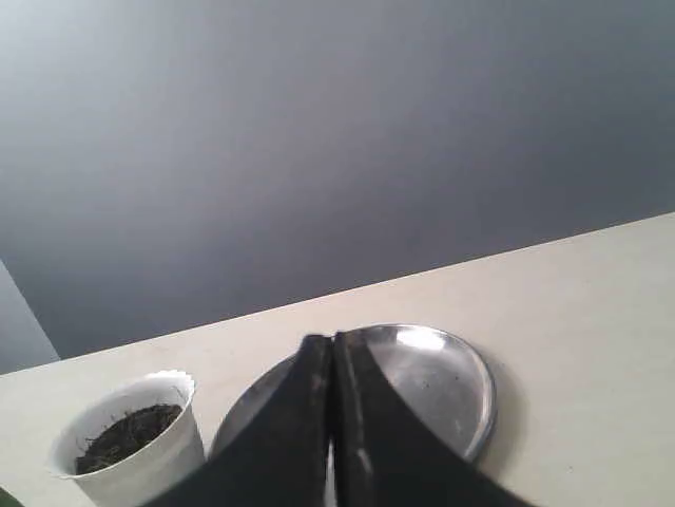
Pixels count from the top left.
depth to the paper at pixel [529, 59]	no paper in view
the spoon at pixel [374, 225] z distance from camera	not visible
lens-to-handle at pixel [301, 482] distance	no handle visible
plate in view	yes
